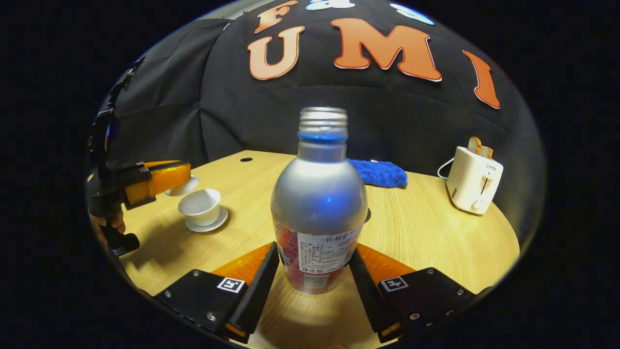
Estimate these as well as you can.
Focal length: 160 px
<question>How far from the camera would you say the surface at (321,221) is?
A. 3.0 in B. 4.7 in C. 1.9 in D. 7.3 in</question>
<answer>A</answer>
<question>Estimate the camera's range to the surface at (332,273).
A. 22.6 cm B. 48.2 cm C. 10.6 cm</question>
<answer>C</answer>
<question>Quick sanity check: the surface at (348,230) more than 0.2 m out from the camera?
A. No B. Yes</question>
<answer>A</answer>
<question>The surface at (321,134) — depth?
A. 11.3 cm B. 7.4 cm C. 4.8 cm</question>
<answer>B</answer>
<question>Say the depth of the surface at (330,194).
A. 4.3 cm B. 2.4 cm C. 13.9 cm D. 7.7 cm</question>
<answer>D</answer>
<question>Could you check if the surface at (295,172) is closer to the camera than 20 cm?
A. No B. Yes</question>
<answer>B</answer>
